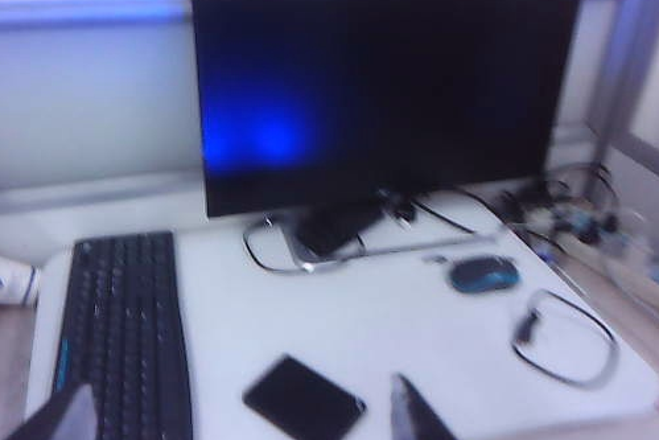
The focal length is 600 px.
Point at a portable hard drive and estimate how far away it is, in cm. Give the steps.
Location: (304, 404)
Edges: (264, 375), (346, 434)
Span in pixels = √((346 - 264)² + (434 - 375)²) = 101 px
Physical span ≈ 11.5 cm
Distance = focal length × physical span / span in pixels = 600 × 11.5 / 101 = 68.3 cm
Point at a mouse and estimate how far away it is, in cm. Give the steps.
Location: (482, 274)
Edges: (448, 280), (517, 269)
Span in pixels = √((517 - 448)² + (280 - 269)²) = 70 px
Physical span ≈ 9.7 cm
Distance = focal length × physical span / span in pixels = 600 × 9.7 / 70 = 83.1 cm
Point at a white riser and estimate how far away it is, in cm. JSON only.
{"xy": [390, 341], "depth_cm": 76.4}
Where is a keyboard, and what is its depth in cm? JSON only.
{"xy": [126, 341], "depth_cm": 72.5}
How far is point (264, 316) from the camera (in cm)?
79.8
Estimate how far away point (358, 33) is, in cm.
77.6
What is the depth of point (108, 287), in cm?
81.1
